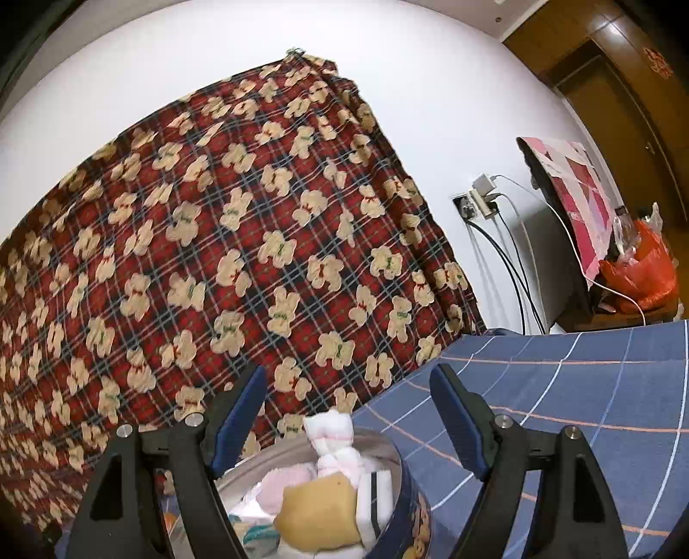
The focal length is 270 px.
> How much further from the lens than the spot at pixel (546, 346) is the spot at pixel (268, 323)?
My estimate is 5.5 inches.
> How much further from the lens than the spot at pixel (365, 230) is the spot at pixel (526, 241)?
My estimate is 6.1 inches.
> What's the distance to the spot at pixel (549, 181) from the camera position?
Approximately 19.9 inches.
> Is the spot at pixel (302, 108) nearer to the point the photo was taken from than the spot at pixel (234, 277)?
no
